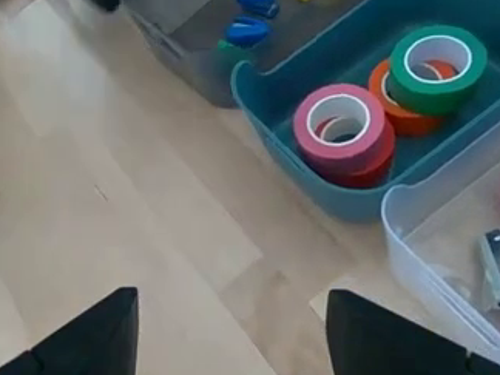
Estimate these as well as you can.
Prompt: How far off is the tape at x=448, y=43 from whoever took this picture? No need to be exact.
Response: 35 centimeters.

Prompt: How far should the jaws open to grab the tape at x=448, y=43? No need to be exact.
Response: 6 centimeters.

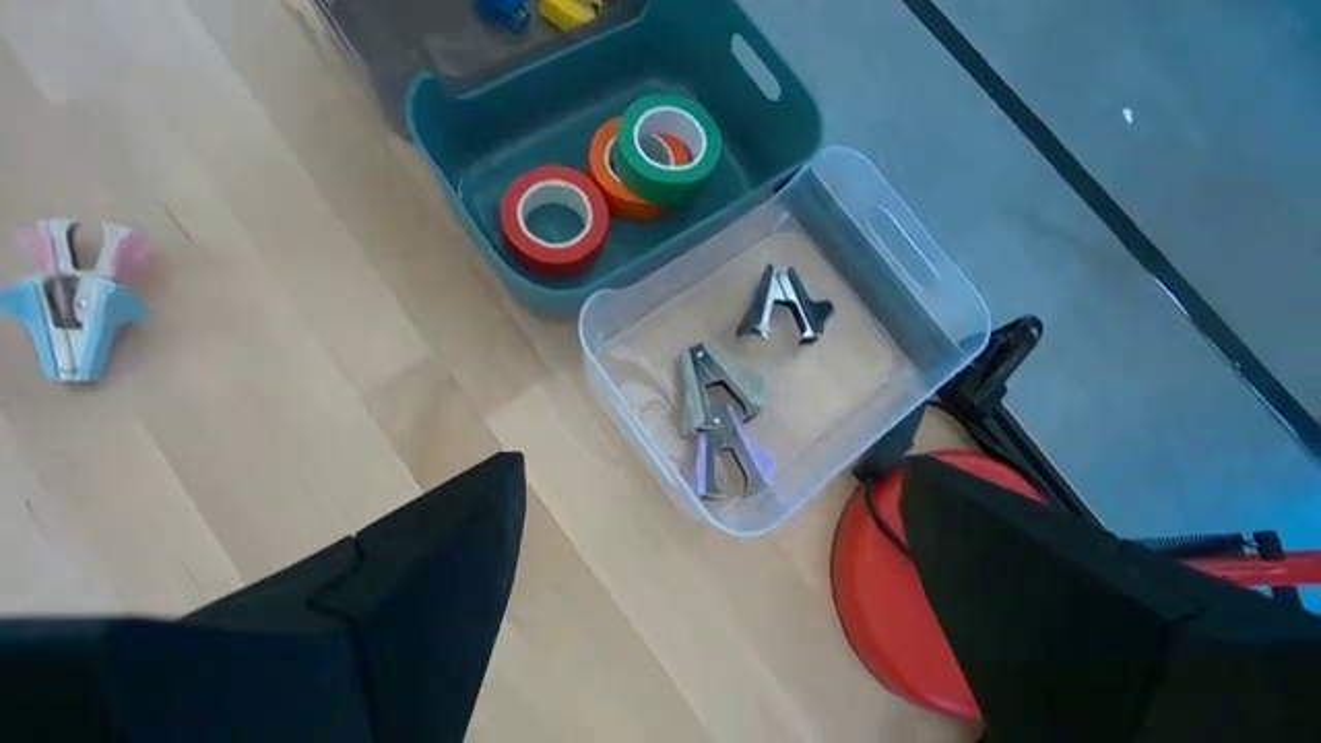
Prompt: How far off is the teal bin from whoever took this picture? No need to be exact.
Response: 42 centimeters.

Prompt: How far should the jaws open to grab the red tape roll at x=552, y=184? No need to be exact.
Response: 6 centimeters.

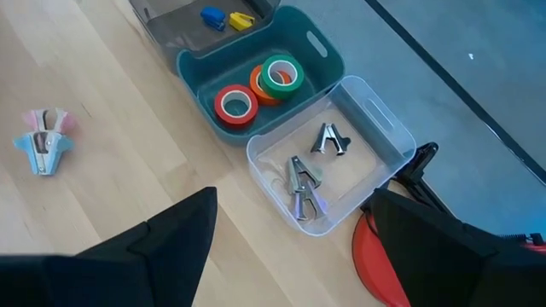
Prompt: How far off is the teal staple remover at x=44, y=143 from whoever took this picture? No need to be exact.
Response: 35 centimeters.

